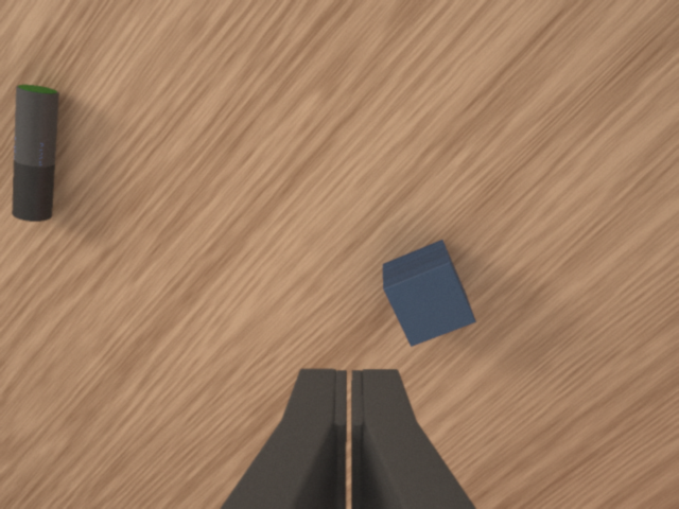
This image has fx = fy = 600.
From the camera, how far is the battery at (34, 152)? I'd say 222 mm.
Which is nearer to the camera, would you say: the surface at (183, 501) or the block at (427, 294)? the block at (427, 294)
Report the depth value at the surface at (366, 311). It's about 252 mm away.
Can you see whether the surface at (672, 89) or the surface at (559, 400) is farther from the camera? Probably the surface at (559, 400).
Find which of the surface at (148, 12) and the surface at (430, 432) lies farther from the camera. The surface at (430, 432) is further away.
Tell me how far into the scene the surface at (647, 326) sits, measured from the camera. I'd say 248 mm.
